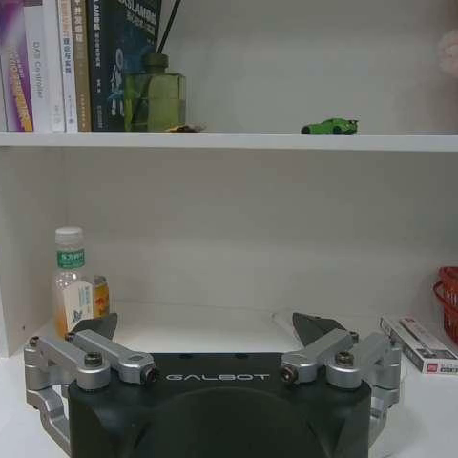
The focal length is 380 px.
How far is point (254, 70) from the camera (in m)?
0.658
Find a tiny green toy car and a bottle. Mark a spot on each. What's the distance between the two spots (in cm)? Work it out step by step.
Tiny green toy car: pixel (336, 124), depth ≈ 53.8 cm
Bottle: pixel (154, 93), depth ≈ 56.8 cm
Offset across the image ≈ 27.1 cm
Depth offset = 56.8 - 53.8 = 3.0 cm
Total distance = sqrt(offset across the image^2 + depth offset^2) = sqrt(27.1^2 + 3.0^2) = 27.3 cm
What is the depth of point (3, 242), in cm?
56.4
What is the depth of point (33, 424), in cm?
44.5
